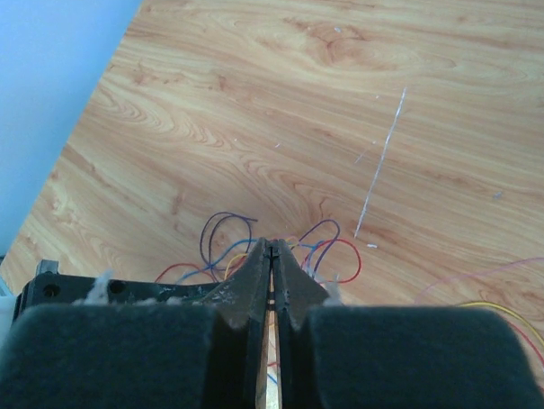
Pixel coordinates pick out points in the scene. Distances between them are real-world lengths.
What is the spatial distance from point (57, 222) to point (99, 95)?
0.238m

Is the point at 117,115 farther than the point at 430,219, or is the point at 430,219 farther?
the point at 117,115

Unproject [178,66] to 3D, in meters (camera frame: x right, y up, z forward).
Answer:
(-0.148, 0.218, 0.549)

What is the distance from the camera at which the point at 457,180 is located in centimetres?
32.4

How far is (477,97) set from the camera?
33.3 cm

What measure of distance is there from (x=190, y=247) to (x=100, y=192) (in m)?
0.217

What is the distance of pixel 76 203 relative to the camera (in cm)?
58.3

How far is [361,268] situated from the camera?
344 mm

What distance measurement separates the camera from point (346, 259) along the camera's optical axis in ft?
1.161

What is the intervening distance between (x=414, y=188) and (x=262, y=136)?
194 millimetres

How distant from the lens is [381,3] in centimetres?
40.7

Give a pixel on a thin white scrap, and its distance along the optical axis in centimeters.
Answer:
(379, 167), 36.1 centimeters

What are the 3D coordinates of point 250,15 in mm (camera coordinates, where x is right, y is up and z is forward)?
(-31, 274, 503)

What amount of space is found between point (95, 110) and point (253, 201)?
393 mm

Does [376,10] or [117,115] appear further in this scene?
[117,115]

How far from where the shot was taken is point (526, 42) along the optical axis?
324 mm

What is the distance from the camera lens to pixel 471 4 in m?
0.357
